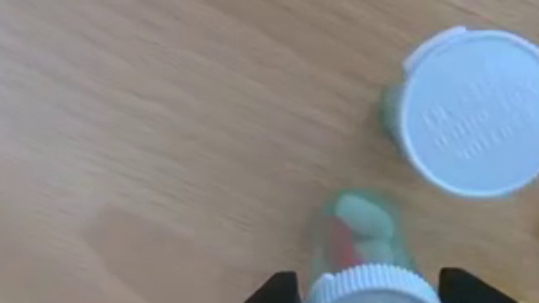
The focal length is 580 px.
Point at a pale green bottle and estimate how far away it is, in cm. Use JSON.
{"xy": [482, 109], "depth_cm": 8.8}
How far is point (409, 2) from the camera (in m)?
0.144
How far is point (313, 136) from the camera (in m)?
0.150
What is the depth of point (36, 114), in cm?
14.9
